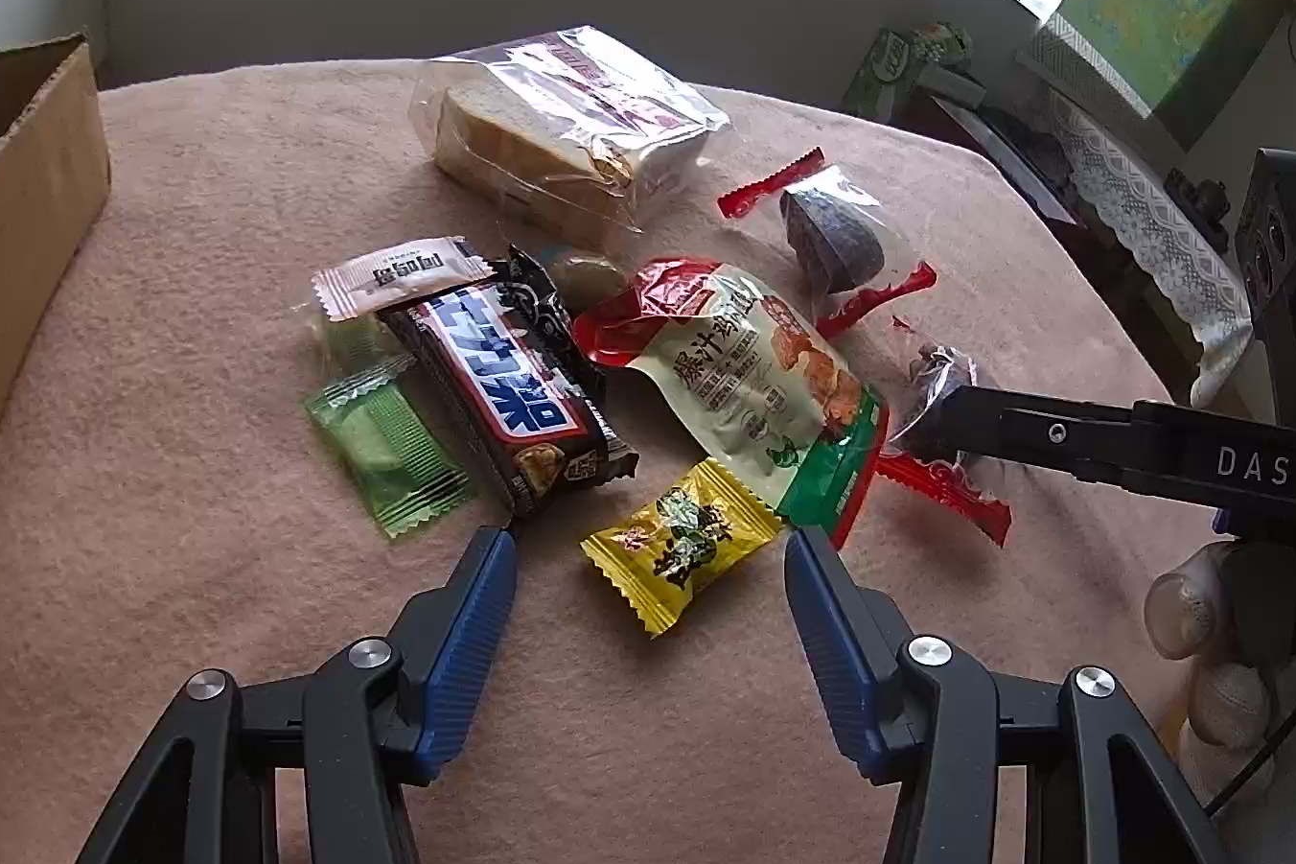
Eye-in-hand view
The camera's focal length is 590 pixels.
Which way, leftward or rightward in the camera's view, must the green packet located at [387, 449] be slid to knock into the red-green pouch? Format: JSON
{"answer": "rightward"}
Suppose the image is mirrored top-to-bottom; is the red-green pouch then positioned higher in it than the yellow candy located at [680, 549]? Format: JSON
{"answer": "no"}
Turn this photo 90° to the right: does the red-green pouch end up above or below the green packet located at [387, 449]? Format: JSON
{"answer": "below"}
